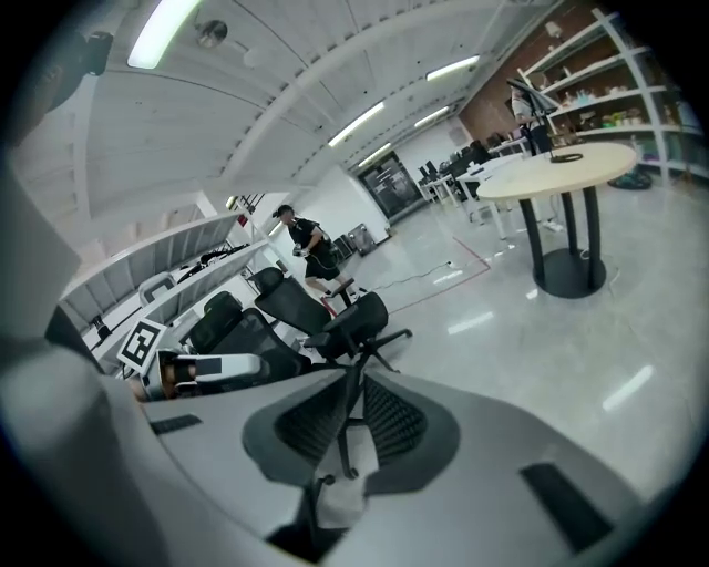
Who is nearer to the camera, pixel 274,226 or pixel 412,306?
pixel 412,306
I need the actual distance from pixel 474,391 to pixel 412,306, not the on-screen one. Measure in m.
roughly 1.0 meters
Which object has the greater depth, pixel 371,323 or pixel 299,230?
pixel 299,230
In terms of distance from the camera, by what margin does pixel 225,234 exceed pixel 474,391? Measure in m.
roughly 0.8 meters
